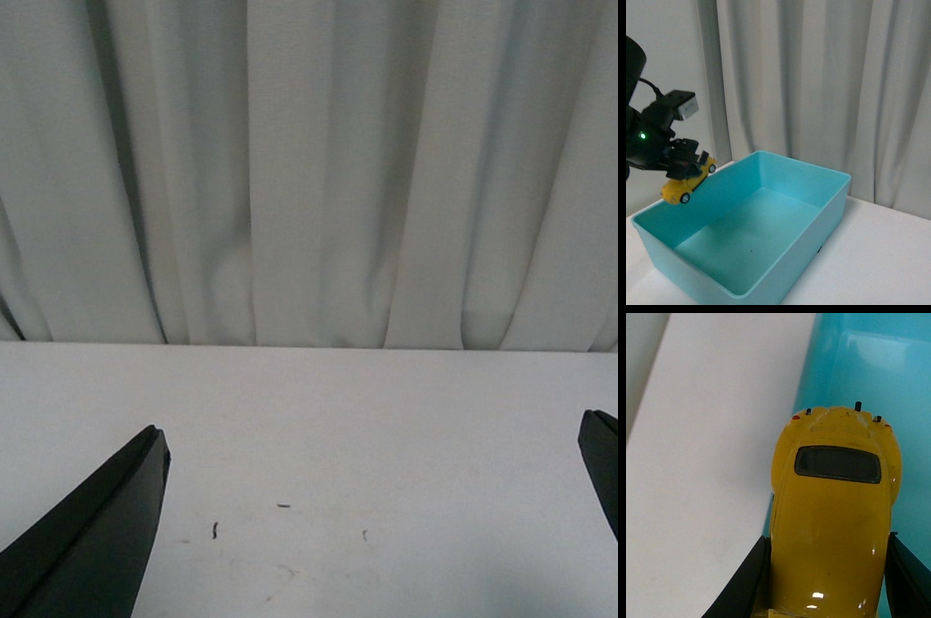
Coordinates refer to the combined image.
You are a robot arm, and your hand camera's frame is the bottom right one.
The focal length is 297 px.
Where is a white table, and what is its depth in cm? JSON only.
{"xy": [691, 480], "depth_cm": 26.7}
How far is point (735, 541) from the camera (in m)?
0.25
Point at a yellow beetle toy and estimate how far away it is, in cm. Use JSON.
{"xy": [831, 516], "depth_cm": 8.4}
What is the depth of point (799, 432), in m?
0.10
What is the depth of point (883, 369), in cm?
27.6
